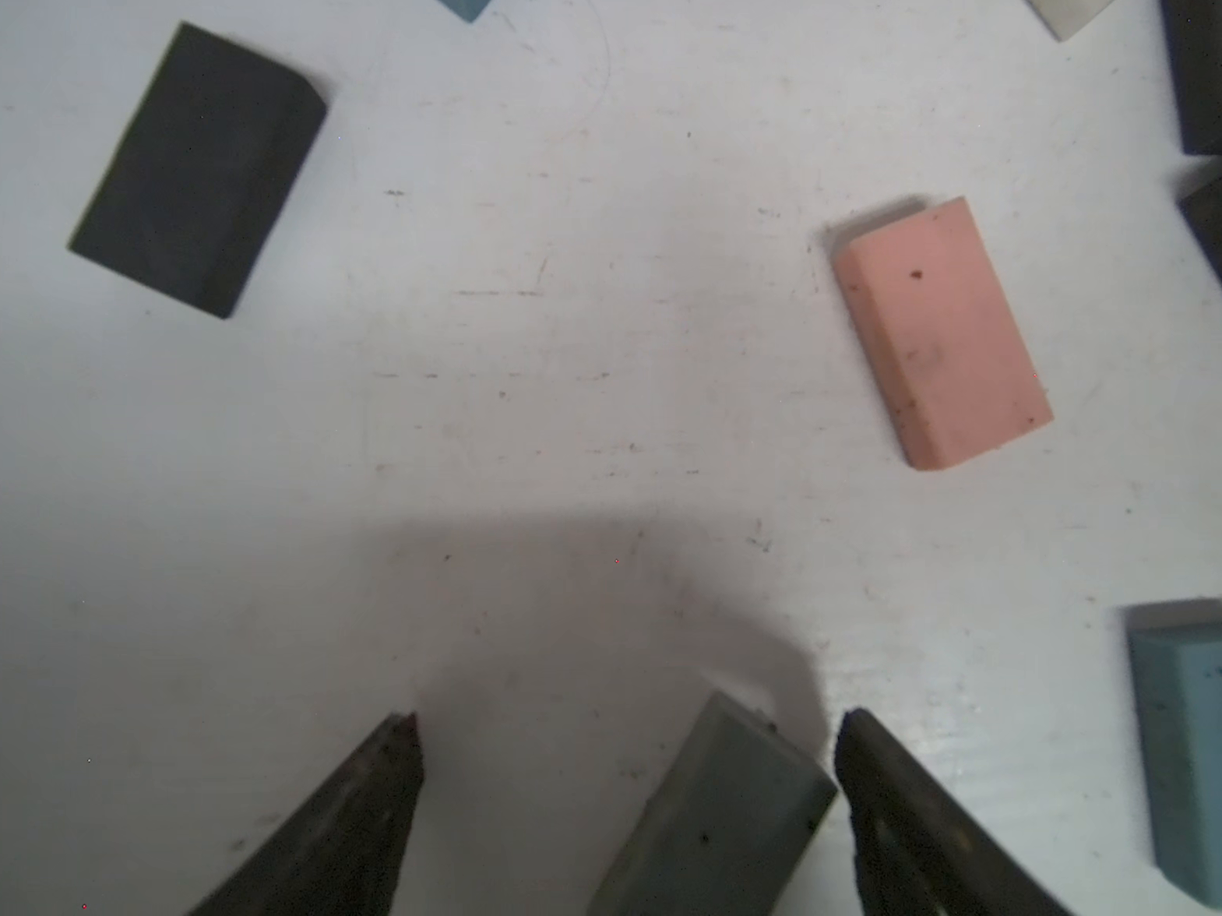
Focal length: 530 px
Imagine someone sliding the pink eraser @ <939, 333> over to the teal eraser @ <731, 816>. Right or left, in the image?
Left.
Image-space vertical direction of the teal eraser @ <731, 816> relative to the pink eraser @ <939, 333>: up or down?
Down.
